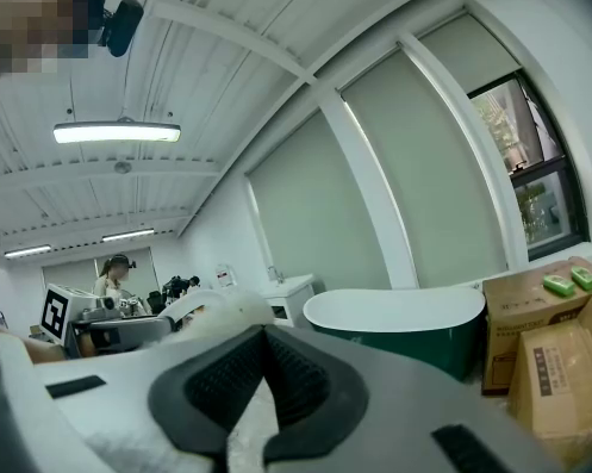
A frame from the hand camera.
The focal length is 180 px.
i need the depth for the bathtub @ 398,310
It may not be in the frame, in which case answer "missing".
1.35 metres

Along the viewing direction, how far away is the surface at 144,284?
3.46 metres

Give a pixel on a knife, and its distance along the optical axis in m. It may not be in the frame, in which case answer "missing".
missing

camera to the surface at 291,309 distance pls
1.73 metres

